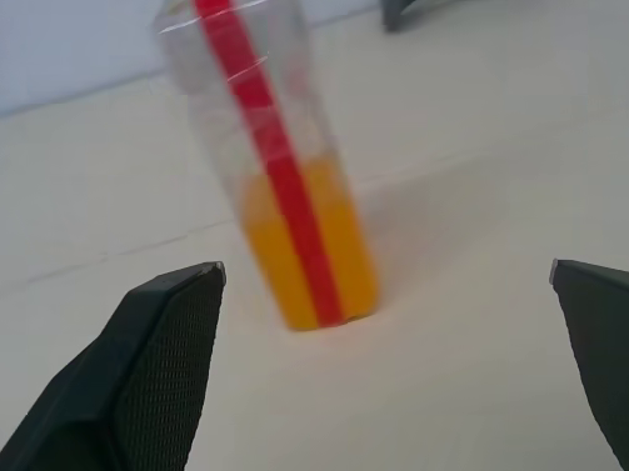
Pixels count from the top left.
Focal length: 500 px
Operator: Is the spot at (274, 178) farther from the camera than the spot at (180, 39)? Format: JSON
Robot: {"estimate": true}
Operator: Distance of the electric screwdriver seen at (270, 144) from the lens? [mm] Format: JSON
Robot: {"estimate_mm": null}
Operator: Camera-wise, the spot at (335, 325) or the spot at (238, 74), which is closer? Format: JSON
Robot: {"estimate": "spot at (238, 74)"}
Operator: Where in the image can you see a bottle? Format: JSON
Robot: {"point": [265, 146]}
